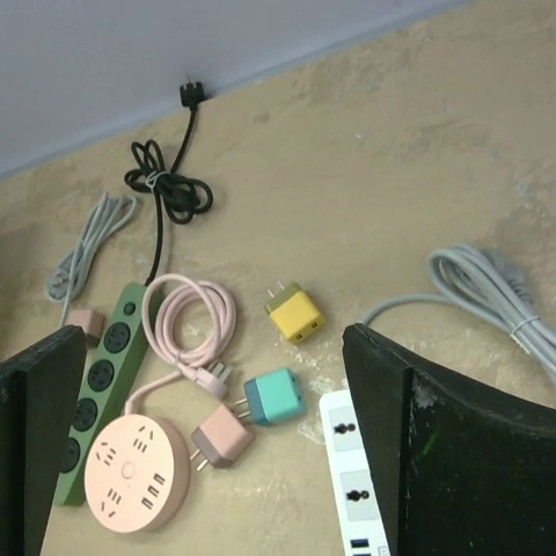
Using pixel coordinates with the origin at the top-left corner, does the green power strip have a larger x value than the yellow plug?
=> No
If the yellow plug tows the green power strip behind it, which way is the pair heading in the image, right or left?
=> Right
